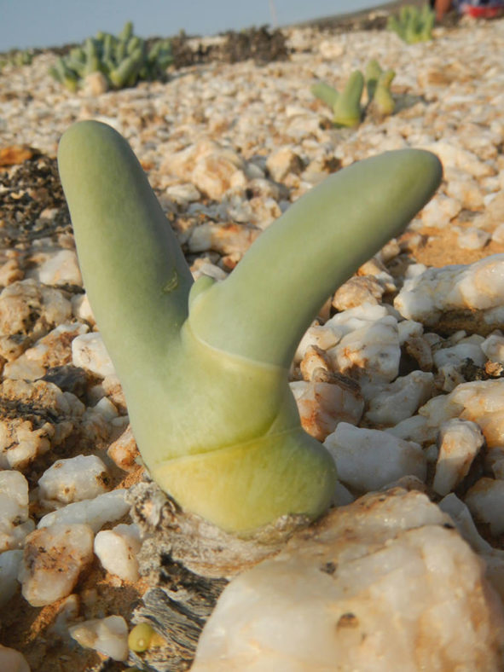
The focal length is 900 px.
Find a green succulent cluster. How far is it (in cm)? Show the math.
Pixel: (224, 326)
Edges: (126, 142), (147, 645)
Apparent size = sqrt((147 - 126)**2 + (645 - 142)**2) = 503 px
Real size ~ 10.1 cm
Depth = focal length * real size / apparent size = 900 * 10.1 / 503 = 18.1 cm
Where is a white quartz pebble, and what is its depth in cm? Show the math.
Pixel: (373, 457)
Edges: (326, 447), (425, 467)
Apparent size = sqrt((425 - 326)**2 + (467 - 447)**2) = 101 px
Real size ~ 2.5 cm
Depth = focal length * real size / apparent size = 900 * 2.5 / 101 = 22.3 cm
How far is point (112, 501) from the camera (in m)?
0.231
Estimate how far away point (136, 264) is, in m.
0.181
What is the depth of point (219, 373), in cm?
17.6
